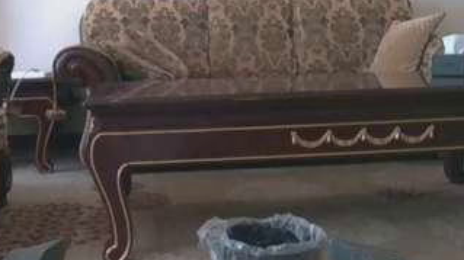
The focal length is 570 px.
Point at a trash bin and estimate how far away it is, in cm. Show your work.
Location: (266, 257)
Edges: (210, 256), (319, 256)
Apparent span = 319 - 210 = 109 px
Real span ≈ 21.7 cm
Depth = focal length * real span / apparent span = 570 * 21.7 / 109 = 113.5 cm
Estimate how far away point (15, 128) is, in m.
3.61
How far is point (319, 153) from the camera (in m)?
1.77
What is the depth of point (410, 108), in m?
1.77
